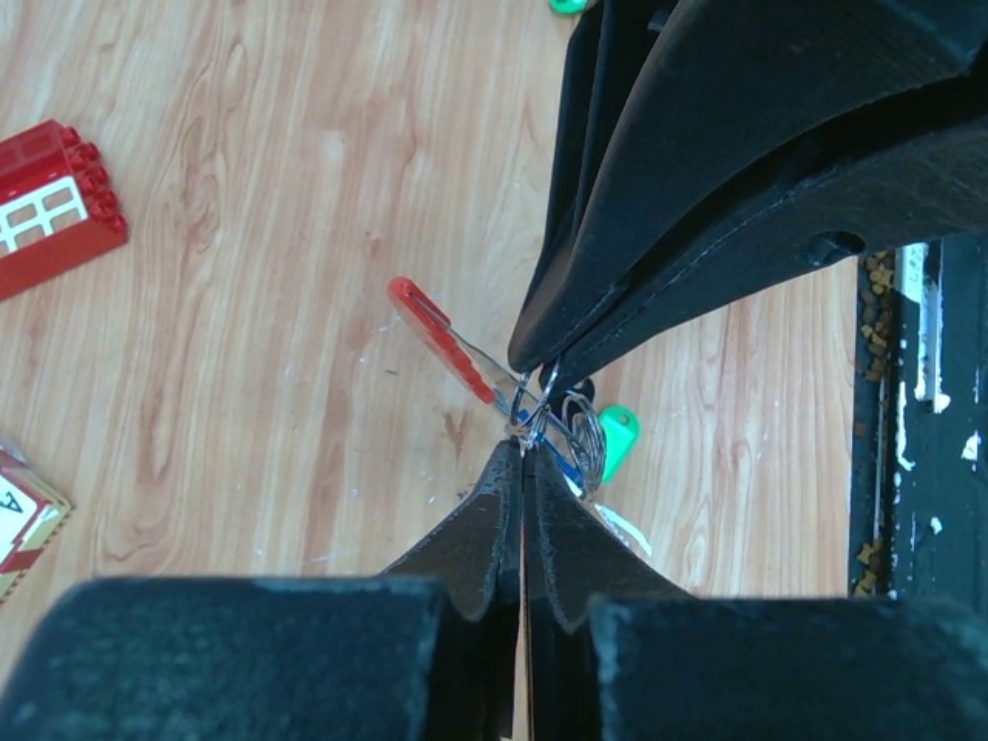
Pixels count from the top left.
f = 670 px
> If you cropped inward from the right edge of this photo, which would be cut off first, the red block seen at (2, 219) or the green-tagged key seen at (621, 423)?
The green-tagged key.
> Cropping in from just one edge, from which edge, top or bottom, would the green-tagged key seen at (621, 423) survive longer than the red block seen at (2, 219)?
Top.
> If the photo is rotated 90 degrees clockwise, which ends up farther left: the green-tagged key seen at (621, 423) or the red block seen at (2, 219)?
The green-tagged key.
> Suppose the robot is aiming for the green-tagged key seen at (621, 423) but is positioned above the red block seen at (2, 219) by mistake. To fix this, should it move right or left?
Right.
